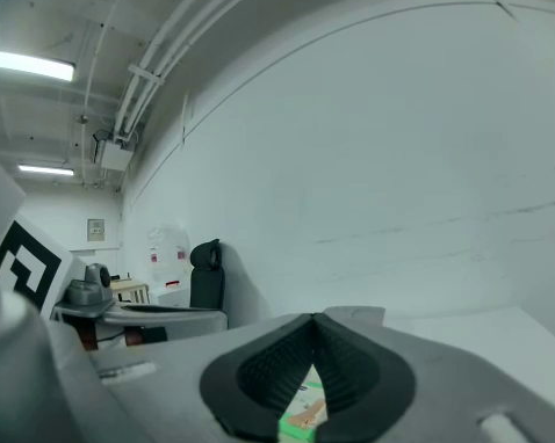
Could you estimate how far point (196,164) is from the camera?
131.6cm.

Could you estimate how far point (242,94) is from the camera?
103.8cm.

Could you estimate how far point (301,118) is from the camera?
73.7cm.

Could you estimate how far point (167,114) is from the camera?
206.3cm.

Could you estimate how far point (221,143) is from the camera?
112.0cm.

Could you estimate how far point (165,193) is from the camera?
175.3cm.

